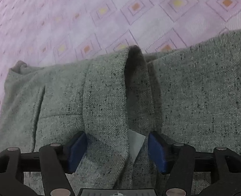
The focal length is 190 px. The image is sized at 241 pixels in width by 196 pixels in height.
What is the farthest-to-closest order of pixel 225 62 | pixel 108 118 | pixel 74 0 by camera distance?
pixel 74 0
pixel 108 118
pixel 225 62

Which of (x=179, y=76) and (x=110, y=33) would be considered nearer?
(x=179, y=76)

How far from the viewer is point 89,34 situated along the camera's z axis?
0.276 m

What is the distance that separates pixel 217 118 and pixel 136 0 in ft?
0.651

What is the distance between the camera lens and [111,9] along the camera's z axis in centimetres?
26.8

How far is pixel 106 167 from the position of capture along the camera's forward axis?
0.139 m

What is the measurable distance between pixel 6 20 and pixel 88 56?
1.759ft

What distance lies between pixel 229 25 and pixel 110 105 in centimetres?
14.3

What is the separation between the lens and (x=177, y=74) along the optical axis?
141mm

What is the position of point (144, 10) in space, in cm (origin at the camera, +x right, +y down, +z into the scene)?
(3.0, -11.2, 23.4)

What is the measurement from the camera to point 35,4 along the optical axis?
45.8 centimetres

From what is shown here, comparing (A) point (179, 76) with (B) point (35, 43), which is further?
(B) point (35, 43)

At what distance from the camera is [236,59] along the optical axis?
115 millimetres

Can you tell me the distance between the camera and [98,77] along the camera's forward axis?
153 mm

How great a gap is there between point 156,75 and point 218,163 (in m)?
0.089

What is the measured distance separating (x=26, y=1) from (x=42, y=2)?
0.485ft

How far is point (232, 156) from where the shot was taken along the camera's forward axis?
0.078 m

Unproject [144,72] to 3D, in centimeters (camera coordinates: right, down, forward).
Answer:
(1.8, -1.9, 14.9)

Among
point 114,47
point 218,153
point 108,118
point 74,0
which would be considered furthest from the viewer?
point 74,0

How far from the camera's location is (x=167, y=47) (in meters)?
0.202

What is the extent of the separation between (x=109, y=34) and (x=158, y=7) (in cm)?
7.5

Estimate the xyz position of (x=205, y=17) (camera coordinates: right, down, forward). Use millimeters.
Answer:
(92, -86, 185)
